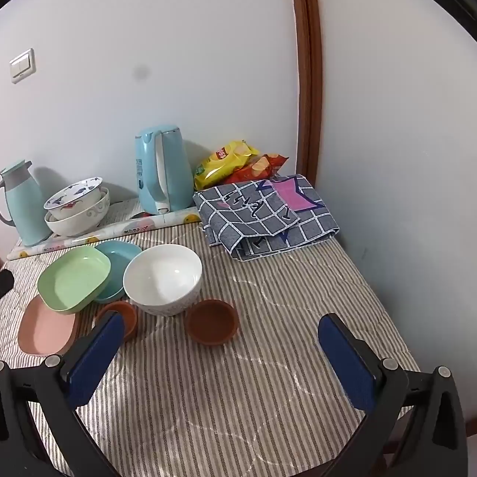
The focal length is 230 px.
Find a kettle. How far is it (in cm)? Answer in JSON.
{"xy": [164, 174], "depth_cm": 47.1}
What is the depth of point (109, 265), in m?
0.349
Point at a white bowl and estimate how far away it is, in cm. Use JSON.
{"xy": [162, 279], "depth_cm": 36.8}
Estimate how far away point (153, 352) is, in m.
0.289
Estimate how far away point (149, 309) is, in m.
0.287
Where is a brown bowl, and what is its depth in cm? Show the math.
Pixel: (212, 322)
Edges: (184, 322), (238, 322)
Apparent size = 238 − 184 = 54 px
True size ≈ 7.3 cm
Depth = focal length × true size / apparent size = 230 × 7.3 / 54 = 31.1 cm
